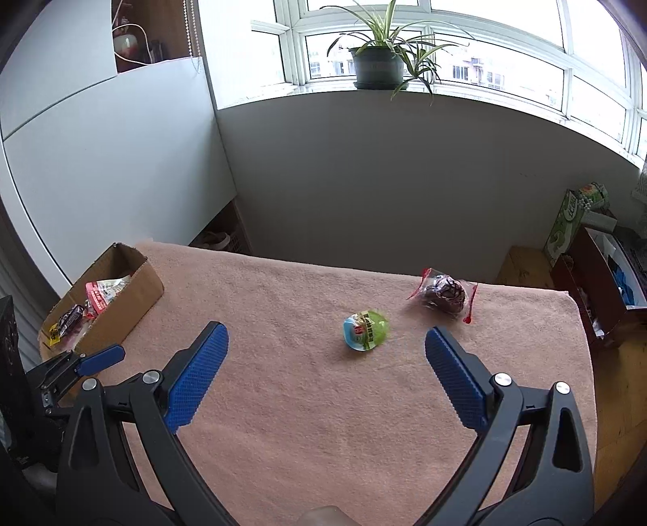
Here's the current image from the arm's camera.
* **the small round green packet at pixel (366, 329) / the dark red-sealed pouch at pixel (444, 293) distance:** 3.6 inches
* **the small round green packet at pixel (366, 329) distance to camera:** 9.4 inches
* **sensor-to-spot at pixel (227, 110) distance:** 24.9 inches
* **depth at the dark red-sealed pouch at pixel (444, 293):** 9.5 inches
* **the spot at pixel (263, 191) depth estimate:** 31.5 inches
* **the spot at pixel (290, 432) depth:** 7.1 inches
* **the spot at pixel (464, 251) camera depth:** 28.9 inches
